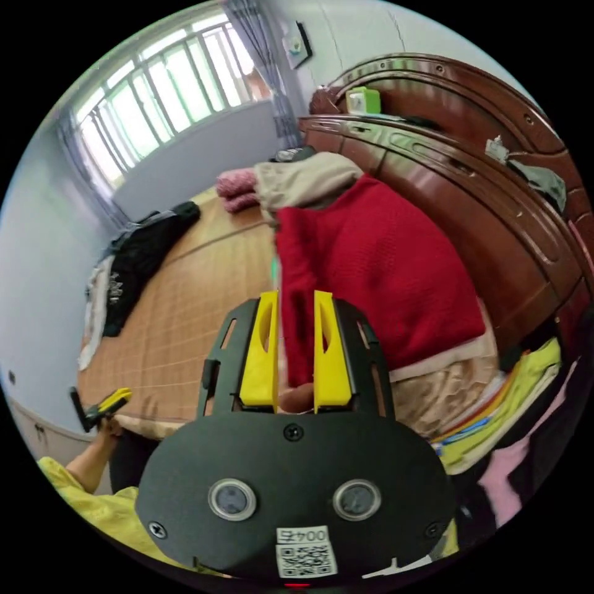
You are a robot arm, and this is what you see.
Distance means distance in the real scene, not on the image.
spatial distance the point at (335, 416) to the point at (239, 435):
3.2 centimetres.
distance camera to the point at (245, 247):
74.7 centimetres.
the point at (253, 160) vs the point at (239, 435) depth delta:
120.3 centimetres.
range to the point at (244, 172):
84.5 centimetres.
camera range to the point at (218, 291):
64.8 centimetres.
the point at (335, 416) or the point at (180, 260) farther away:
The point at (180, 260).
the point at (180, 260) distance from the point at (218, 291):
42.8 centimetres.
